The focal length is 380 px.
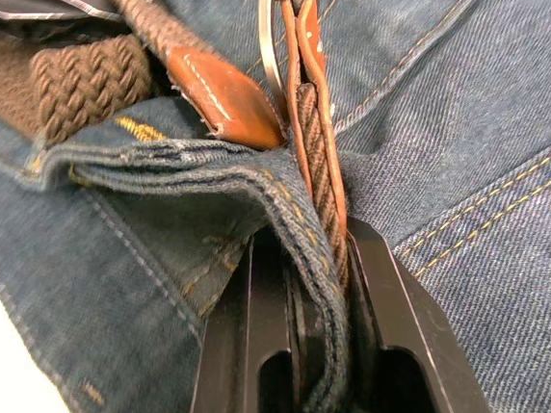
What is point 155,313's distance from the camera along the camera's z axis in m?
0.096

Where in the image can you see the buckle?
(272, 8)

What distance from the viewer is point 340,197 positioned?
0.241 ft

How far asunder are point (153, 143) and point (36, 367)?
67mm

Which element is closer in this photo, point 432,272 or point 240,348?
point 240,348

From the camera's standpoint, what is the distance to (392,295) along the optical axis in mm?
63

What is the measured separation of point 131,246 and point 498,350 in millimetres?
93

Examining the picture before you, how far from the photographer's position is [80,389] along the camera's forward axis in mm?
88

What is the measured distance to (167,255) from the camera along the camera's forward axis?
0.102 m

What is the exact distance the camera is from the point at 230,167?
7.2 cm

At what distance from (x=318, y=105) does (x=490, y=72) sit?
0.062m

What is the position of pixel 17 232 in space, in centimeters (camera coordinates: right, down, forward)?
(-7.3, 0.7, 10.9)

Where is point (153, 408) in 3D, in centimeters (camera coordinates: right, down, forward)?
(-2.7, 4.5, 8.6)

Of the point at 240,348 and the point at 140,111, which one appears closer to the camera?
the point at 240,348

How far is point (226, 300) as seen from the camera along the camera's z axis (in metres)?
0.065

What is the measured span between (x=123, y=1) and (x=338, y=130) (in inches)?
2.97

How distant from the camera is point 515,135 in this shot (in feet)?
0.323
